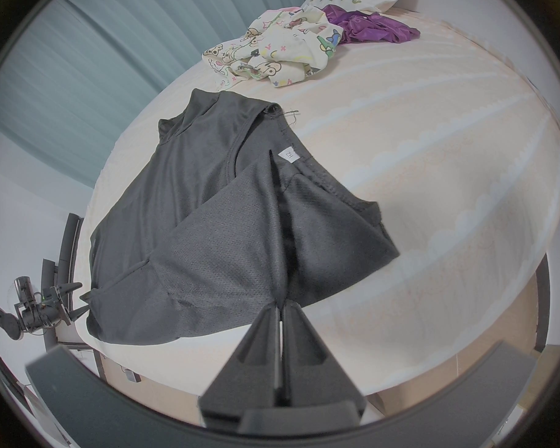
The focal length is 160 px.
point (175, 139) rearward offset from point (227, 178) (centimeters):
8
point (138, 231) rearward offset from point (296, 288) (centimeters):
10
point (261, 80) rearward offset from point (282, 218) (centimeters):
10
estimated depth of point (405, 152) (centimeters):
11
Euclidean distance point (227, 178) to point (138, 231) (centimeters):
18
